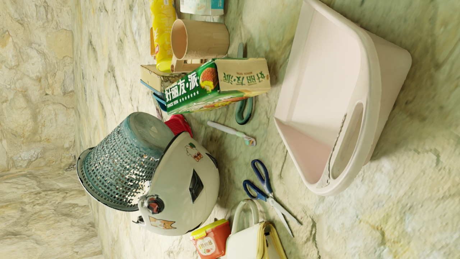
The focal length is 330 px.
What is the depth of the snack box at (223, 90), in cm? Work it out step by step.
Edges: (165, 99), (268, 68)
Actual size across the view ≈ 21.5 cm
Size in the image = √((268 − 165)² + (99 − 68)²) = 108 px
Depth = focal length × actual size / size in the image = 330 × 21.5 / 108 = 65.7 cm
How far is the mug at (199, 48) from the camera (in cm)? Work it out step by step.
Edges: (171, 44), (229, 44)
Actual size across the view ≈ 12.9 cm
Size in the image = 229 − 171 = 58 px
Depth = focal length × actual size / size in the image = 330 × 12.9 / 58 = 73.4 cm
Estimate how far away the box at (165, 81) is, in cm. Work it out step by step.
Edges: (141, 65), (183, 76)
Actual size across the view ≈ 12.7 cm
Size in the image = √((183 − 141)² + (76 − 65)²) = 43 px
Depth = focal length × actual size / size in the image = 330 × 12.7 / 43 = 97.5 cm
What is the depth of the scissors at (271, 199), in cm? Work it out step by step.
Edges: (251, 167), (293, 234)
Actual size across the view ≈ 15.7 cm
Size in the image = √((293 − 251)² + (234 − 167)²) = 79 px
Depth = focal length × actual size / size in the image = 330 × 15.7 / 79 = 65.6 cm
